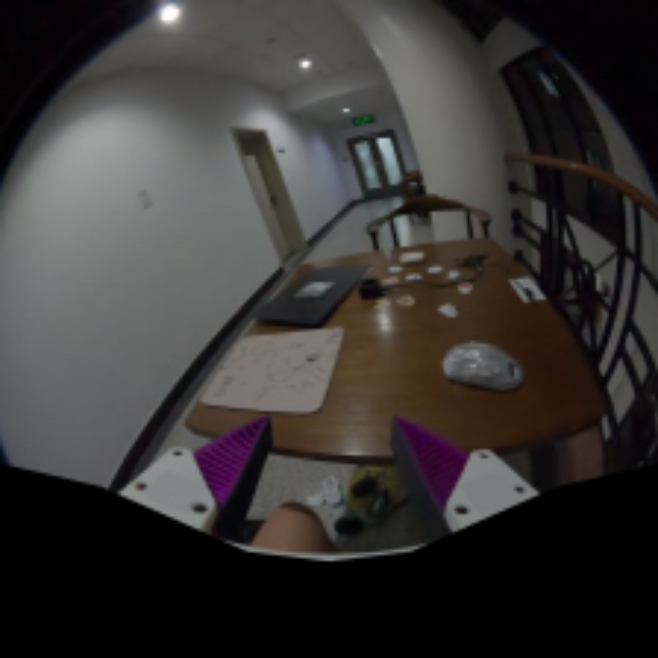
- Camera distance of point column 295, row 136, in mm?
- 3746 mm
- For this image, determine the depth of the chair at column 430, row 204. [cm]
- 128 cm
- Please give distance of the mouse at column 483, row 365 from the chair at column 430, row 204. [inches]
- 51 in
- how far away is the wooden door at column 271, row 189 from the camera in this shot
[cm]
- 348 cm
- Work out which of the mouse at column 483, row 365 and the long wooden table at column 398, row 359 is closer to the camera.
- the mouse
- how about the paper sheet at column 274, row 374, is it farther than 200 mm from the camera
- yes
